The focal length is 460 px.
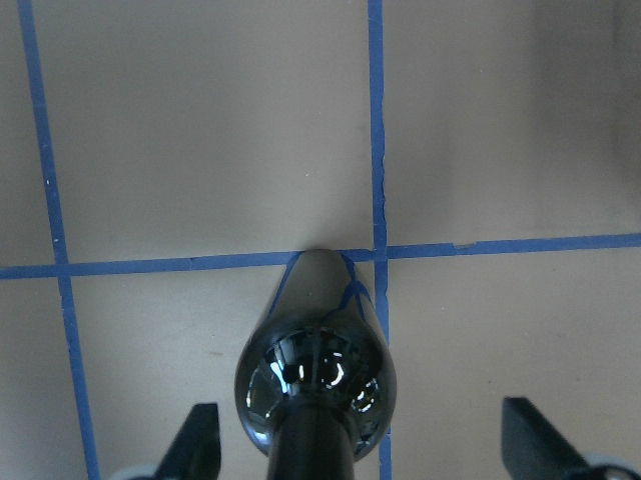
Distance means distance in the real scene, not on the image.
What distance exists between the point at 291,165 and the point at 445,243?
0.128 metres

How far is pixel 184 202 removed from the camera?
34.4 cm

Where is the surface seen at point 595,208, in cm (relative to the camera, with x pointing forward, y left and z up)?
(34.2, -19.9, 2.1)

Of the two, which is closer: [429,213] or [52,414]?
[429,213]

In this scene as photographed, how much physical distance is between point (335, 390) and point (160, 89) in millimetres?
253

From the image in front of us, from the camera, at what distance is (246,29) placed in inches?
12.70

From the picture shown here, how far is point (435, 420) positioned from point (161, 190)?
27.9 cm

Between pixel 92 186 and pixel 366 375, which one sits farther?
pixel 92 186

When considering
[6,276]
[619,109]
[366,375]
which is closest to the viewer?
[366,375]

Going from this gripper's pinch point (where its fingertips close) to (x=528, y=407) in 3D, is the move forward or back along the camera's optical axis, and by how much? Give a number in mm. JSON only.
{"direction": "back", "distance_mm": 24}

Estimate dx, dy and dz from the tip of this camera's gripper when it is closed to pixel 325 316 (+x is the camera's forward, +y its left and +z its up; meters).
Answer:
(0.042, 0.011, 0.025)

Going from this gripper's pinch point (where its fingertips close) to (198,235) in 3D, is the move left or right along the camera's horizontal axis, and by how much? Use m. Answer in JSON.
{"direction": "left", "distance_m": 0.107}

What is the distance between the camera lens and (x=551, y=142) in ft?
1.095

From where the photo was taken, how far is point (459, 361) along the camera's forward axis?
0.363 m

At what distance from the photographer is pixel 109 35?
324 millimetres

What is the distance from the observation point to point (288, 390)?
18.4 cm

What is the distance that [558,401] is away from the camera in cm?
36.8

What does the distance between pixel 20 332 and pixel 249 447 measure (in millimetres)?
203

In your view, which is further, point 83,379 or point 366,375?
point 83,379

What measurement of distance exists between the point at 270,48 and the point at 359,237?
0.489 ft

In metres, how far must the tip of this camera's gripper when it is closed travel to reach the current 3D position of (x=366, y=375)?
0.034

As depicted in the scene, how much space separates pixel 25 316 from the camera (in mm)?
360

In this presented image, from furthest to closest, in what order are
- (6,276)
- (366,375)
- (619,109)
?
(6,276), (619,109), (366,375)

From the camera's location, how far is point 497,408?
370 millimetres

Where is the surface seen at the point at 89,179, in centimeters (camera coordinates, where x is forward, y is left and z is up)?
(34.1, 17.5, 4.3)

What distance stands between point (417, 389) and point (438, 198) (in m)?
0.152

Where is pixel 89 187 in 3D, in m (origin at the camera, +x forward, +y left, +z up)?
(0.342, 0.175, 0.037)
